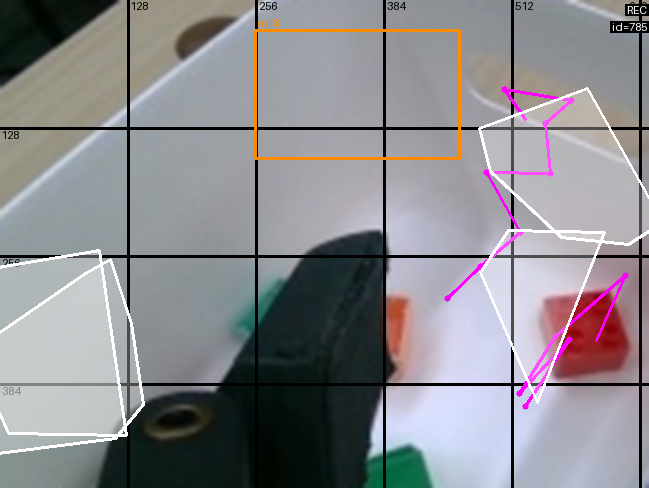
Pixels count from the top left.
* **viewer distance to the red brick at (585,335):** 304 mm
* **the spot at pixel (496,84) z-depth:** 441 mm
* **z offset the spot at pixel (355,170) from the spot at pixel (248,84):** 66 mm
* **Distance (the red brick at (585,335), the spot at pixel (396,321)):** 82 mm
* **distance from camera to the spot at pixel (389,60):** 316 mm
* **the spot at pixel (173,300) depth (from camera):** 303 mm
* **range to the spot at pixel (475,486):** 298 mm
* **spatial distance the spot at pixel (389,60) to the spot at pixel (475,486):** 181 mm
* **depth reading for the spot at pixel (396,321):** 325 mm
